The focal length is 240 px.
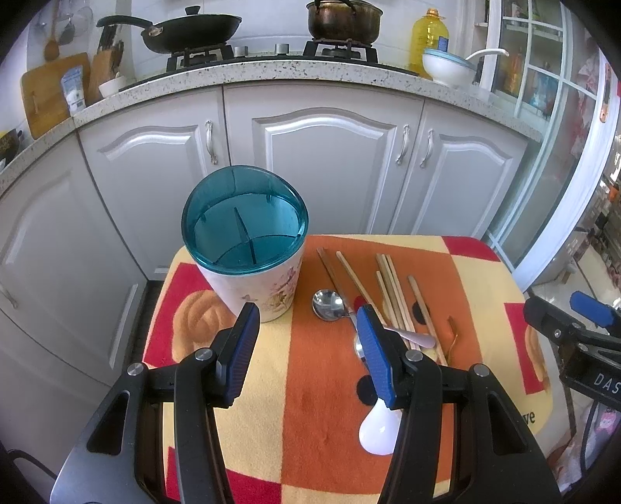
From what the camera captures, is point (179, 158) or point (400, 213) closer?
point (179, 158)

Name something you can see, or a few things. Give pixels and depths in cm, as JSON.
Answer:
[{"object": "teal divided insert", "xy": [245, 221], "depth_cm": 26.5}]

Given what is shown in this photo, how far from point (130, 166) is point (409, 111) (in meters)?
0.701

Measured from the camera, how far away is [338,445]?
0.588 ft

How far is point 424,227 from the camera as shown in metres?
0.712

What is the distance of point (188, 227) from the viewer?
204mm

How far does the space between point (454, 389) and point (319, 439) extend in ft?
0.613

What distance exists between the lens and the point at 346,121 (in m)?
0.462

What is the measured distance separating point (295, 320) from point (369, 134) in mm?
436

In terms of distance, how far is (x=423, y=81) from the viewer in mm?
361

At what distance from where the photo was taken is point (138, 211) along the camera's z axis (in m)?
0.578

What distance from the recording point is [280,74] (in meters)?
0.357

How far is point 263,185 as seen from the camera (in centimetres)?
25.2

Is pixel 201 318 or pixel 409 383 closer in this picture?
pixel 409 383

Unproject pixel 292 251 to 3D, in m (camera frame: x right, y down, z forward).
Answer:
(-0.013, -0.002, 0.200)

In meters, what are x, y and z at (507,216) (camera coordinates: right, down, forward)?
(0.764, -0.140, 0.666)

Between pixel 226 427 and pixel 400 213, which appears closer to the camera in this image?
pixel 226 427

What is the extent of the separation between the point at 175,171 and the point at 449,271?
62.9cm
